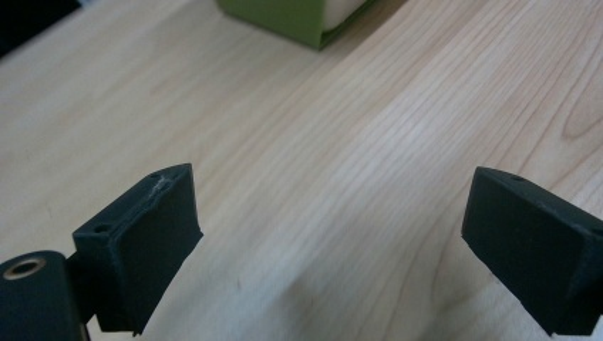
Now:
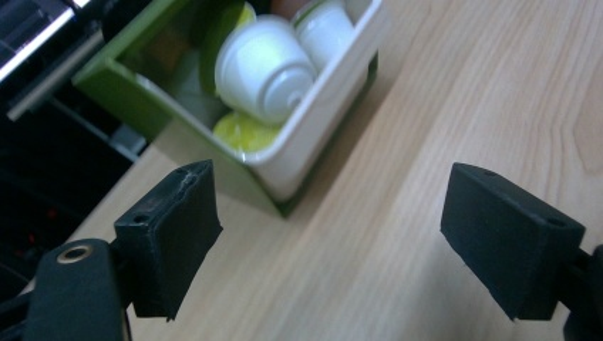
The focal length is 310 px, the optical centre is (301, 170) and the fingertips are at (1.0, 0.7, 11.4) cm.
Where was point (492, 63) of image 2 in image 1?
out of view
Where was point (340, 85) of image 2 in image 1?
out of view
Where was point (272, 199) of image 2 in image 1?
[323, 25]
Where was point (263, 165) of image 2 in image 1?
out of view
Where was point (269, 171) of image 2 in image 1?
out of view
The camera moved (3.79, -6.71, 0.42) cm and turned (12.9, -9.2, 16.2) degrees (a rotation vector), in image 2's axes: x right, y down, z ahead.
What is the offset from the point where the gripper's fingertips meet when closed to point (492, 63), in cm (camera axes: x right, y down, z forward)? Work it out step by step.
Same point in image 1: out of view, so can't triangulate
Estimated depth ~ 18.5 cm
Right of the camera ~ 11.5 cm
Down from the camera ~ -6.5 cm
Offset = (right, down, depth) - fingertips = (11.5, -6.5, 18.5) - (1.0, 0.7, 11.4) = (10.5, -7.2, 7.1) cm
Would the fingertips close on that exact spot? no
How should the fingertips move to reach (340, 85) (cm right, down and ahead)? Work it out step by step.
Same point in image 1: out of view, so can't triangulate
Estimated depth ~ 16.5 cm
Right of the camera = (x - centre x) * depth / focal length = (340 - 301) * 16.5 / 310 = 2.1 cm
Down from the camera = (y - centre y) * depth / focal length = (85 - 170) * 16.5 / 310 = -4.5 cm
Offset = (right, down, depth) - fingertips = (2.1, -4.5, 16.5) - (1.0, 0.7, 11.4) = (1.1, -5.2, 5.1) cm
Would the fingertips close on that exact spot? no
